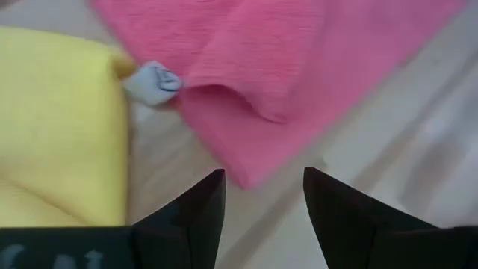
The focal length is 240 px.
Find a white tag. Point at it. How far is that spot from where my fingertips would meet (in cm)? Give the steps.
Where the fingertips would meet: at (263, 179), depth ≈ 11.0 cm
White tag: at (153, 84), depth ≈ 12.4 cm
Ahead = object depth - fingertip depth = 12.4 - 11.0 = 1.4 cm
Right of the fingertips ≈ -5.5 cm
Down from the fingertips ≈ -4.6 cm
Total distance = sqrt(ahead^2 + right^2 + down^2) = sqrt(1.4^2 + (-5.5)^2 + (-4.6)^2) = 7.3 cm
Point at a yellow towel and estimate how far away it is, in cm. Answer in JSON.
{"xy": [63, 142], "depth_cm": 11.0}
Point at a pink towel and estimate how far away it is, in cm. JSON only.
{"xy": [267, 96], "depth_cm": 14.0}
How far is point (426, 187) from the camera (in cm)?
18.4
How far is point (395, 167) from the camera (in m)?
0.18
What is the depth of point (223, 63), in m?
0.13
